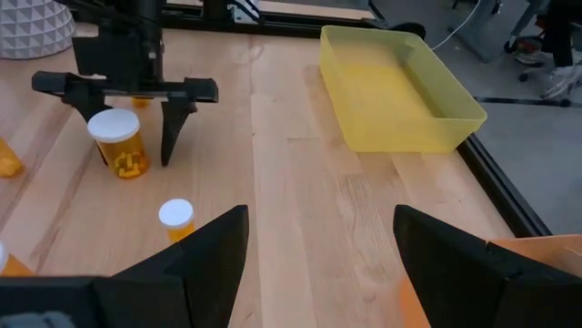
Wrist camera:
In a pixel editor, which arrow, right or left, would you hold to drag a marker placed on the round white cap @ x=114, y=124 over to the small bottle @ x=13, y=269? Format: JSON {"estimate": "left"}
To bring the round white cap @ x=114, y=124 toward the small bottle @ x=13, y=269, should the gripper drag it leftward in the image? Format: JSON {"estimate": "yes"}
